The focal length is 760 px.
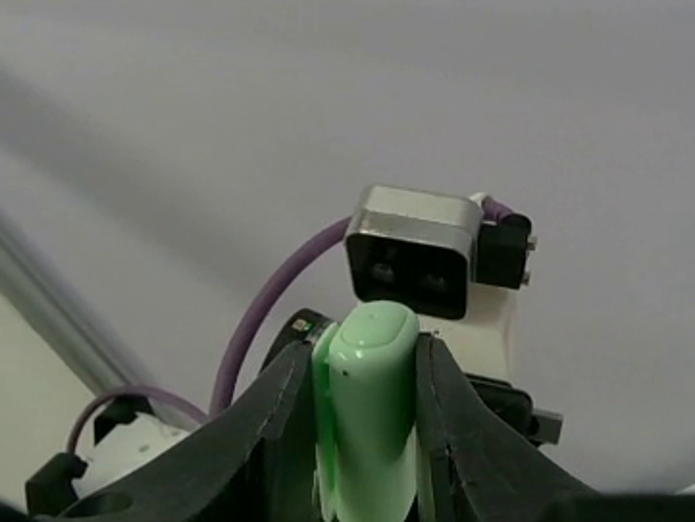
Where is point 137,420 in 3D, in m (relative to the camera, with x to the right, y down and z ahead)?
(-0.134, 0.103, 0.497)

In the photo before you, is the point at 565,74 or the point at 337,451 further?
the point at 565,74

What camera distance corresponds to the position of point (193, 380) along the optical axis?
0.80 metres

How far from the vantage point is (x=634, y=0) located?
1.843 feet

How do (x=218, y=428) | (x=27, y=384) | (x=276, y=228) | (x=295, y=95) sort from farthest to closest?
(x=27, y=384) → (x=276, y=228) → (x=295, y=95) → (x=218, y=428)

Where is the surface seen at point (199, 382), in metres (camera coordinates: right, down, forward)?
(-0.152, 0.125, 0.797)

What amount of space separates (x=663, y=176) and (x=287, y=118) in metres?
0.32

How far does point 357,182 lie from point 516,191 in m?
0.14

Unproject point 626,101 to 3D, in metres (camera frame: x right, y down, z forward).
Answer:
(0.221, -0.127, 0.589)

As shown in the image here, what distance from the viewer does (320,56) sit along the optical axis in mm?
633

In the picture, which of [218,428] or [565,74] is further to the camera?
[565,74]

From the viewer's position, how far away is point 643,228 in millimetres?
622

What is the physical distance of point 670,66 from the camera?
571mm

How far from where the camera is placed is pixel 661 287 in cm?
63.6

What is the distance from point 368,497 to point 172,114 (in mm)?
591

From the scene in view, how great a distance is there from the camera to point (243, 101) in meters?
0.67

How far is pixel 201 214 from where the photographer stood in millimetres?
721

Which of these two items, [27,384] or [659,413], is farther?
[27,384]

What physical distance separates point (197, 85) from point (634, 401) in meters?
0.48

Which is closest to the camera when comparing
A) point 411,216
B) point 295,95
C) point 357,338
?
point 357,338

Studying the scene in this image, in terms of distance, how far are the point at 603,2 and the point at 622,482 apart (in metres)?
0.44

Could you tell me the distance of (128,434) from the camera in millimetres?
480

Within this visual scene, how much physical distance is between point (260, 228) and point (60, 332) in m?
0.24
